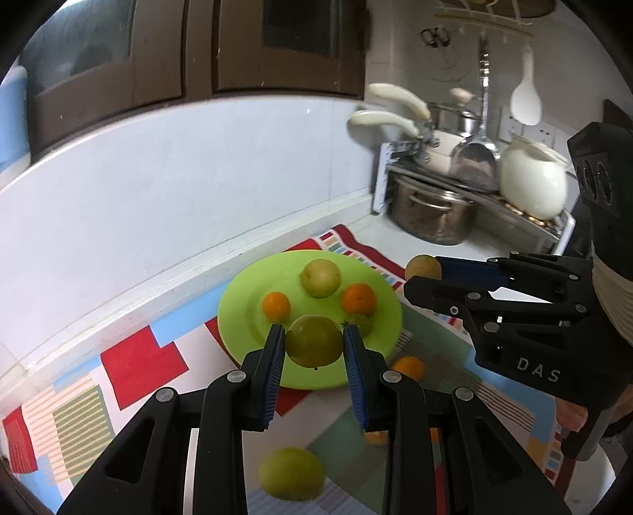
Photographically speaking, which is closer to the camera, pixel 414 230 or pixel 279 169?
pixel 279 169

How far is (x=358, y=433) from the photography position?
0.600 feet

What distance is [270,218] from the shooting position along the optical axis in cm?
35.9

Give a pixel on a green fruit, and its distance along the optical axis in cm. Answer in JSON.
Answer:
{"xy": [315, 346], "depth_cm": 10.9}

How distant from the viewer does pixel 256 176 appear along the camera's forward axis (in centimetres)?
30.5

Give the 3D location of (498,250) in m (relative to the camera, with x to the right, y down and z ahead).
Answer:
(0.428, -0.043, 0.444)

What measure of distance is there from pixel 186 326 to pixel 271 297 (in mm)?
118

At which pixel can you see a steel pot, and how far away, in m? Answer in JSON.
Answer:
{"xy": [431, 214], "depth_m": 0.411}

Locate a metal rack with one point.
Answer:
(526, 222)

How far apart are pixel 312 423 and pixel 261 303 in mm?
162

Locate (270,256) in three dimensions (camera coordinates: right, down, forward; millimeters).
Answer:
(-65, -19, 358)

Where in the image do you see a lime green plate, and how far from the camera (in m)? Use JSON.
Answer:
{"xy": [237, 313], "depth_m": 0.275}

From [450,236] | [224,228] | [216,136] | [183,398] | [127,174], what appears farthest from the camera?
[450,236]

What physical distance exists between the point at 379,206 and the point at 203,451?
1.730 ft

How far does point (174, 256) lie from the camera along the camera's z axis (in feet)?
0.882

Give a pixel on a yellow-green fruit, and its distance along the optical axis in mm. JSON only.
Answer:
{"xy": [321, 277], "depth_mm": 294}

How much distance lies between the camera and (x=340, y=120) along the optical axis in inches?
14.05

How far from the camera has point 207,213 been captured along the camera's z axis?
0.913 ft

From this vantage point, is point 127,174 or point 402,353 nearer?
point 127,174

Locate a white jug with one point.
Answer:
(532, 182)

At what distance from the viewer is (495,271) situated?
0.402 ft

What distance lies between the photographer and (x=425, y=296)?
131mm

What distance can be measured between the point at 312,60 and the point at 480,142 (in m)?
0.331
